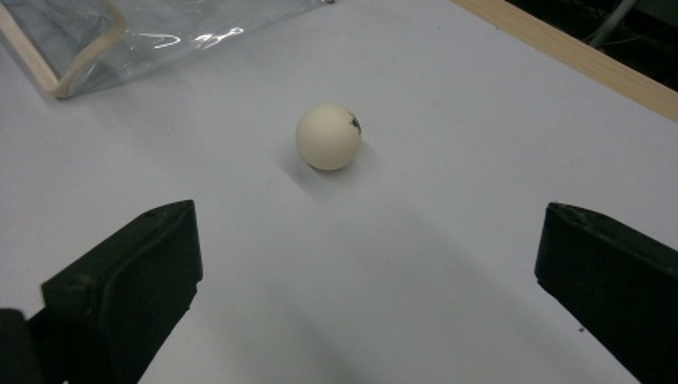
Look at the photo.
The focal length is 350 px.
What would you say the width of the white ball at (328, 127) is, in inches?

approximately 1.5 in

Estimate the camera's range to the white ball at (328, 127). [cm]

approximately 19.6 cm

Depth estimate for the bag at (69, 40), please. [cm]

approximately 26.5 cm

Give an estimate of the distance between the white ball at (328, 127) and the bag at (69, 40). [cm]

approximately 22.7 cm

